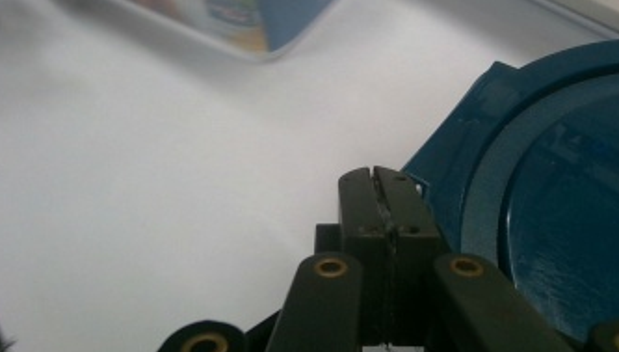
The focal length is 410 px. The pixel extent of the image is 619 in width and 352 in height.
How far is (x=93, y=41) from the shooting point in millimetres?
261

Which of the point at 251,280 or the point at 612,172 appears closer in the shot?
the point at 612,172

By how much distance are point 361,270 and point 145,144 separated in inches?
6.86

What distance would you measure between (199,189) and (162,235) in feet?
0.088

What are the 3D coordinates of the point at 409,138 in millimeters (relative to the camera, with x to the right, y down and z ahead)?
(49, -18, 193)

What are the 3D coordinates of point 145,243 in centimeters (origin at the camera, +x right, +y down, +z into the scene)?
(-7.3, 3.0, 18.5)

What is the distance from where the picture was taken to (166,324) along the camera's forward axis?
16.5 cm

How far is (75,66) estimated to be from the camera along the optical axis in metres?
0.251

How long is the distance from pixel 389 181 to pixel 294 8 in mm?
146

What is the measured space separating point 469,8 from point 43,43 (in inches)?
10.40

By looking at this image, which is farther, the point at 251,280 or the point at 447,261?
the point at 251,280

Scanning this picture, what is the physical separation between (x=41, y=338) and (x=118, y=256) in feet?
0.133

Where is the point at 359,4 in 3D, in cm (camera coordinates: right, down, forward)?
(3.1, -10.6, 24.8)

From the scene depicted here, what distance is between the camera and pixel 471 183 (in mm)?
113

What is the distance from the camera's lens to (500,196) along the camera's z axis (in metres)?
0.110

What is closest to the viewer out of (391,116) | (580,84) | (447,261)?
(447,261)

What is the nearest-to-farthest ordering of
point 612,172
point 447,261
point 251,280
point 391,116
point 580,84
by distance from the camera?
1. point 447,261
2. point 612,172
3. point 580,84
4. point 251,280
5. point 391,116

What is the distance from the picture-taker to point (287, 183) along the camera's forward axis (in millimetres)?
190

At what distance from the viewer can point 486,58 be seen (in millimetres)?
212

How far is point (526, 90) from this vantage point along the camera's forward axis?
5.12 inches

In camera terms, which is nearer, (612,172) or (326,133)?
(612,172)

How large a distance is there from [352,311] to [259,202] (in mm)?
131

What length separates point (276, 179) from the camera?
0.632ft
